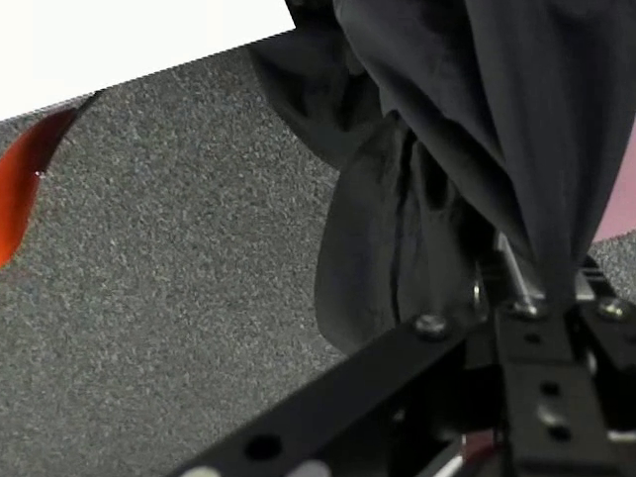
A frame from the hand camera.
<question>What's the distance between the spot at (21, 303) and the spot at (615, 241)? Report lengths in centimeters. Reply in plain English.</question>
<answer>I'd say 158 centimeters.</answer>
<question>how far away is the spot at (615, 241) from the camera in this shot
Report lengths in centimeters. Reply in plain English.</question>
<answer>Somewhere near 174 centimeters.</answer>
<question>Please determine how far apart the spot at (308, 316) and the spot at (180, 298) are. Report lengths in centimeters. Reply in plain English.</question>
<answer>It comes to 34 centimeters.</answer>
<question>Pick the farther one: the spot at (21, 303) or the spot at (627, 305). Reply in plain English.</question>
<answer>Looks like the spot at (21, 303).</answer>
<question>Compute the depth of the spot at (308, 316) in camera coordinates. Report lengths in centimeters. Reply in plain English.</question>
<answer>That's 199 centimeters.</answer>
<question>Tell me how far it is between the spot at (627, 305) and the spot at (218, 370). Report lengths in centimeters. Reply in plain English.</question>
<answer>It comes to 209 centimeters.</answer>
<question>What is the distance between the camera and the spot at (180, 298)? Report lengths in centimeters. Reply in plain English.</question>
<answer>Roughly 200 centimeters from the viewpoint.</answer>
